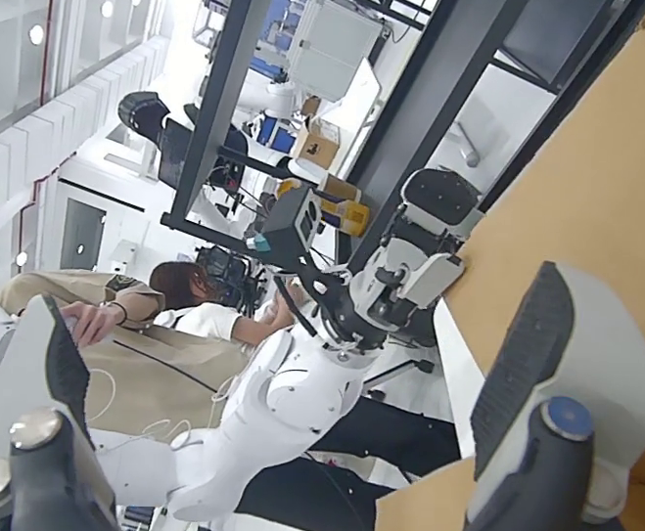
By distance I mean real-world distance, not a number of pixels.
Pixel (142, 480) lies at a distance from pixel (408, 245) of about 457 mm.
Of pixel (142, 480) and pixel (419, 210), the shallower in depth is pixel (419, 210).
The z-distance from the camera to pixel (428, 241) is 406 mm.
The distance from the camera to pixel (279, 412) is 483 mm.
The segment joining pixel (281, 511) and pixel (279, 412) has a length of 584 mm.
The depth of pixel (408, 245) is 402 mm.
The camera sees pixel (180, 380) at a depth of 916 mm.
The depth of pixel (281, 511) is 952 mm.
